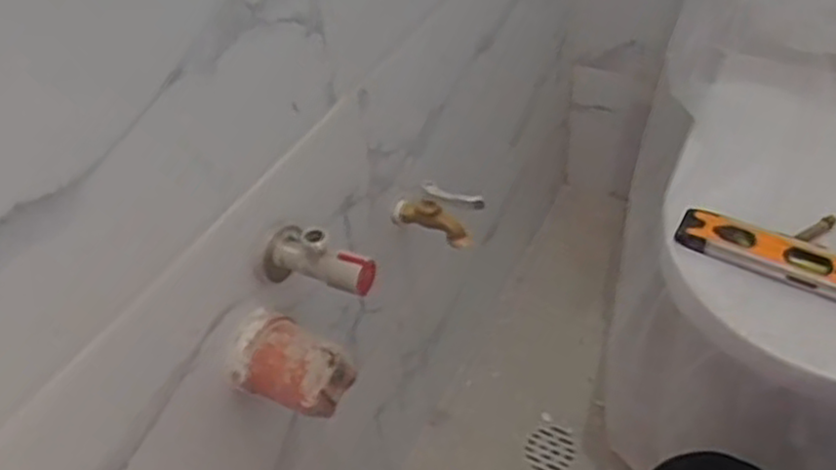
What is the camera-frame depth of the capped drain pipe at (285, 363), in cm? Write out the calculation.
Opposite edges: (234, 341), (350, 388)
Real size parallel to the image plane: about 9.3 cm
Size in the image = sqrt((350 - 234)^2 + (388 - 341)^2) = 125 px
Focal length: about 750 px
Distance = focal length * real size / size in the image = 750 * 9.3 / 125 = 55.8 cm
